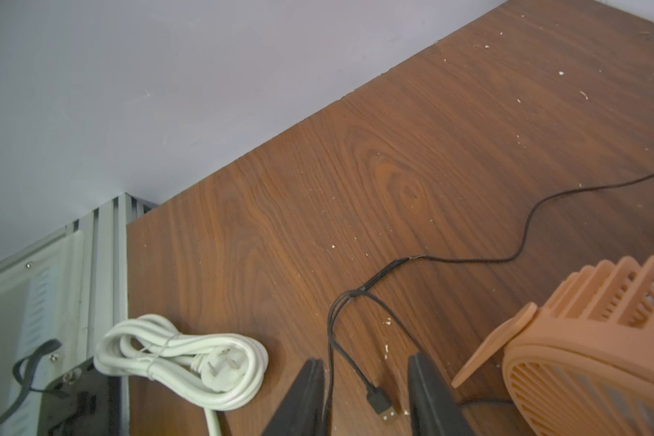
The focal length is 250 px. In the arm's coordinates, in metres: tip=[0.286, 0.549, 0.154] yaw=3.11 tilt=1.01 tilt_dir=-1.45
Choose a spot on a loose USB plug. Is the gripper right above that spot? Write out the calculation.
Loose USB plug: at (383, 408)
Going straight down, the gripper lands at: (390, 378)
Offset right in the image ≈ -0.007 m
Offset up in the image ≈ -0.019 m
Image right, in the arm's axes = (cos(yaw), sin(yaw)) = (cos(3.11), sin(3.11)) = (-1.000, 0.032)
Image up, in the arm's axes = (-sin(yaw), cos(yaw)) = (-0.032, -1.000)
Move = offset right × image right + offset up × image up = -0.007 × (-1.000, 0.032) + (-0.019) × (-0.032, -1.000) = (0.008, 0.019) m
Target = tip + move = (0.286, 0.549) + (0.008, 0.019) = (0.294, 0.568) m
Length of the move = √(0.008² + 0.019²) = 0.021 m
Lined up (within 0.02 m)? 0.021 ≥ 0.02, so no
